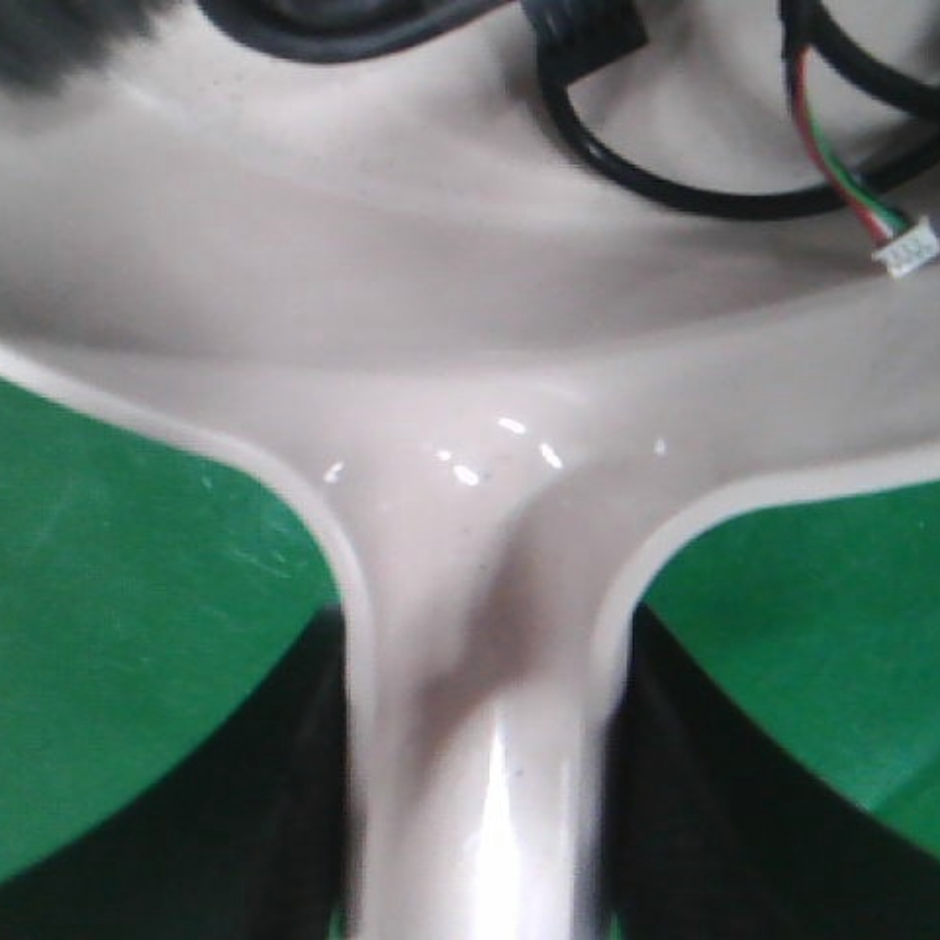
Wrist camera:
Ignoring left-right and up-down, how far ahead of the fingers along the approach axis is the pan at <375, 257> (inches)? 1.5 in
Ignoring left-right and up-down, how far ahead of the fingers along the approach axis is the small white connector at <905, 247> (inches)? 0.6 in
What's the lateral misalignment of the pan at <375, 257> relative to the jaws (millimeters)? Left 16 mm
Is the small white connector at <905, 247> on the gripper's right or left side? Right
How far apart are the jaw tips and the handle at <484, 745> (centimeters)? 2.7 cm
